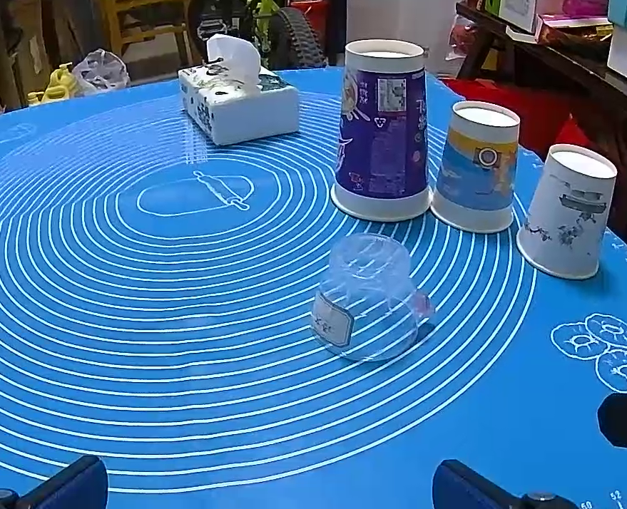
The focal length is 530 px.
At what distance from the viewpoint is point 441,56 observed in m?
1.565

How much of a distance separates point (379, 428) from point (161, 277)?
0.180 metres

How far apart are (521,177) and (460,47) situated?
110.8cm

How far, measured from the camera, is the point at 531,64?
124.6 centimetres

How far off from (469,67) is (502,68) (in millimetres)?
93

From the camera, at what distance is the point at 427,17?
1497 millimetres

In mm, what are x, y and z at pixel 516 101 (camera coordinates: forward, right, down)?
(1136, 468, -364)

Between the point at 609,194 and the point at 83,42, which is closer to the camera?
the point at 609,194

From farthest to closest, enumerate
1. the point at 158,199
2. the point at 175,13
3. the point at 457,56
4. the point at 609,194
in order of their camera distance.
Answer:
1. the point at 175,13
2. the point at 457,56
3. the point at 158,199
4. the point at 609,194

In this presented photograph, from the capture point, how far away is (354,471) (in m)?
0.230

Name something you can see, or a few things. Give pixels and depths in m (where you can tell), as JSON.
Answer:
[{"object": "blue mat", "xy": [129, 371], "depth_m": 0.277}, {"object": "clear plastic cup", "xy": [369, 297]}, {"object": "tissue box", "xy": [237, 101], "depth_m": 0.491}]

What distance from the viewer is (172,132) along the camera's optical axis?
0.547 metres

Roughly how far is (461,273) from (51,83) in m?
1.719

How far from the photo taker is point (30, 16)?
4.829ft

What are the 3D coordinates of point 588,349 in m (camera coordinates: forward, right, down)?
(0.294, 0.171, 0.053)

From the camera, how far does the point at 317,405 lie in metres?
0.262

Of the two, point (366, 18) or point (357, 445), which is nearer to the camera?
point (357, 445)

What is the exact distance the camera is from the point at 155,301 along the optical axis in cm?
32.6
